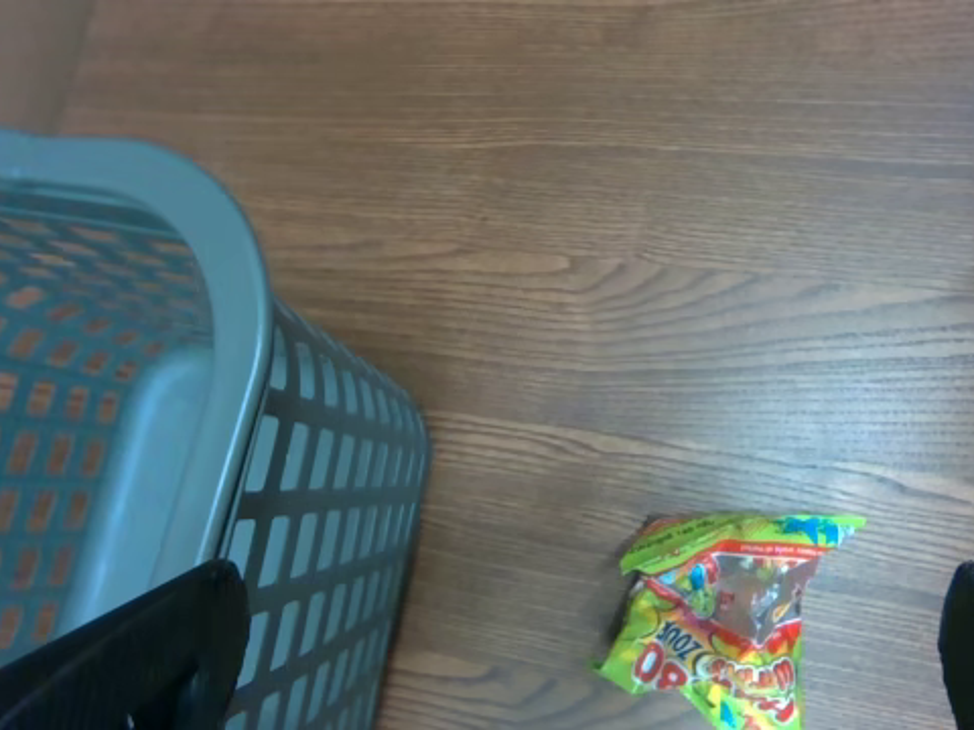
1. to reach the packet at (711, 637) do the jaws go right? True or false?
True
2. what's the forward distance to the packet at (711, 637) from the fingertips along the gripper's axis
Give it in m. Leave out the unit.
0.205
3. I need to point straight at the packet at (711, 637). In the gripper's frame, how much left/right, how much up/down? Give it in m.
0.073 to the right and 0.239 down
